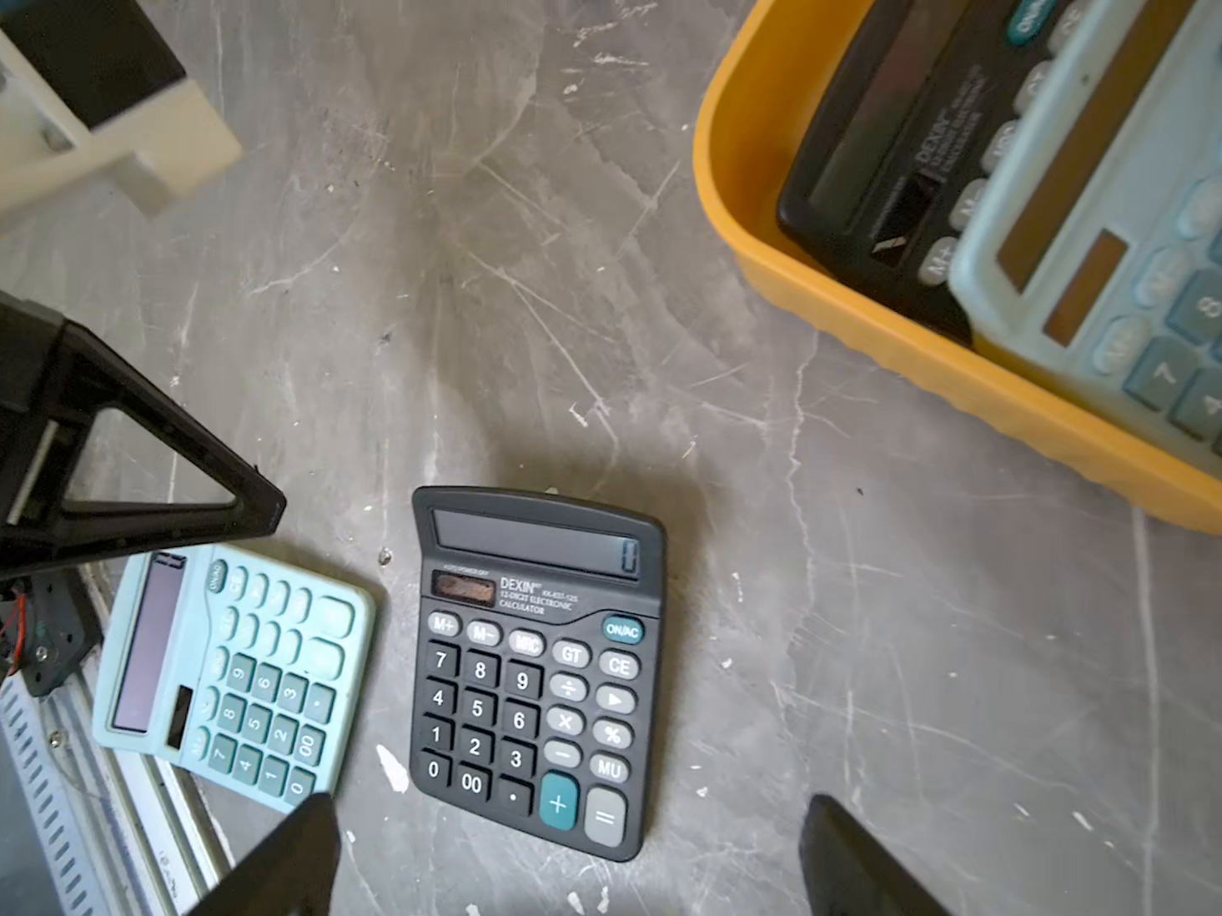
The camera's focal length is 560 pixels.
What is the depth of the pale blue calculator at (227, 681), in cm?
29.9
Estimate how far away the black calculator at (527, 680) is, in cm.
24.5
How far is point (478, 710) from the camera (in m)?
0.266
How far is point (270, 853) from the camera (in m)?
0.078
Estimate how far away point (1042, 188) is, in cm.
15.8
